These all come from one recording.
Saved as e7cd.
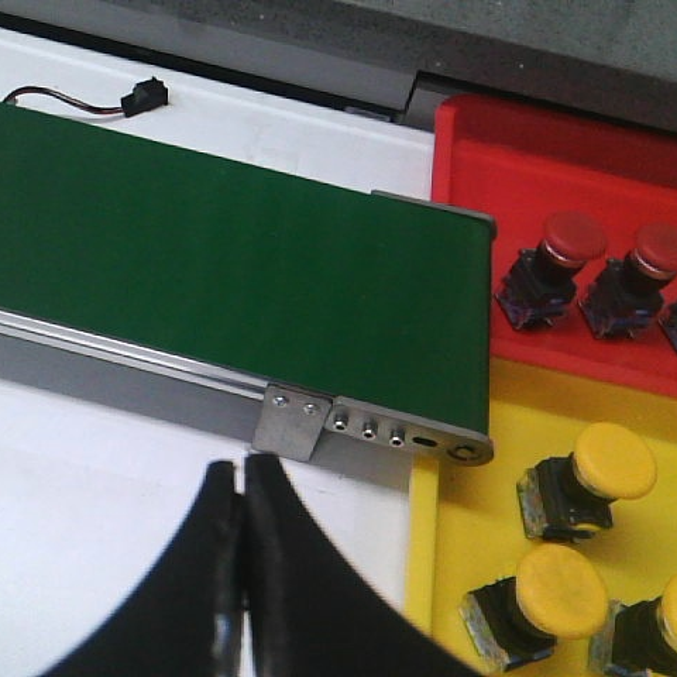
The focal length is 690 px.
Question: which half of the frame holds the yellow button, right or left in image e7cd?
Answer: right

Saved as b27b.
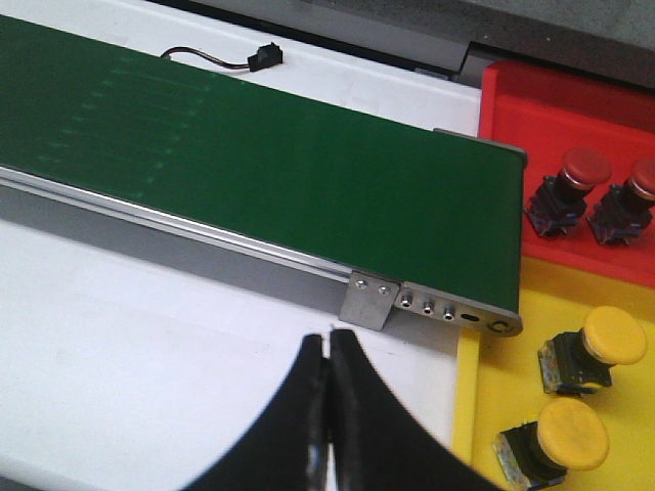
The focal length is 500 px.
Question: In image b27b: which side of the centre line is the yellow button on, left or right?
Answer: right

